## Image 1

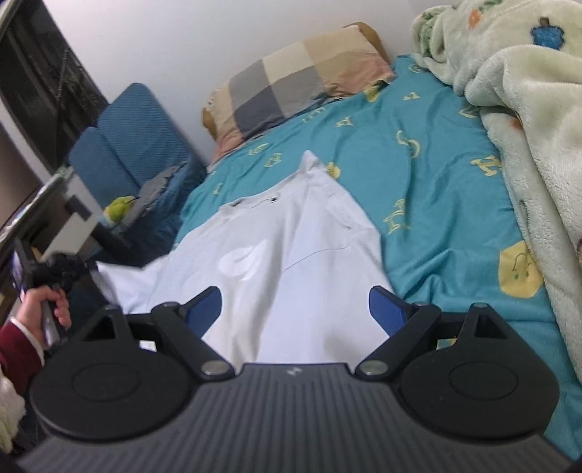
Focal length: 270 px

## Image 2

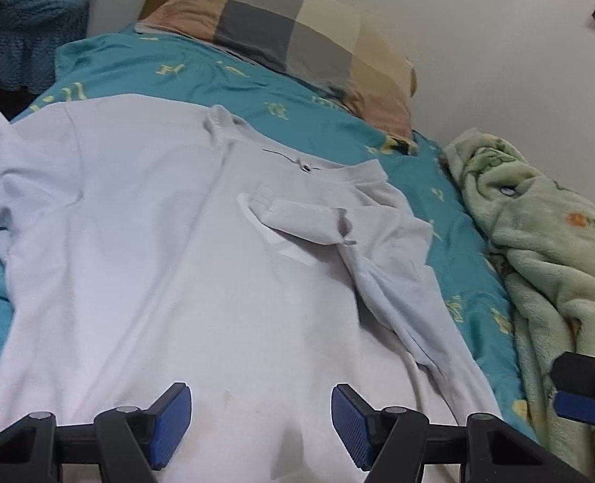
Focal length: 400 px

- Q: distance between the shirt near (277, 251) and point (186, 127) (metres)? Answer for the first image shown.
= 1.173
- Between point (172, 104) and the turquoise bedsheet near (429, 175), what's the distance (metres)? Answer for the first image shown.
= 1.278
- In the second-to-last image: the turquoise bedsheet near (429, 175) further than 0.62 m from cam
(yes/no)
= No
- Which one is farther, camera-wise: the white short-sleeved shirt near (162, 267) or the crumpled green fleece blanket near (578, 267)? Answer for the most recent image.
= crumpled green fleece blanket
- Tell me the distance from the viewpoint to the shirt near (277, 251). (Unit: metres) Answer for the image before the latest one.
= 0.383
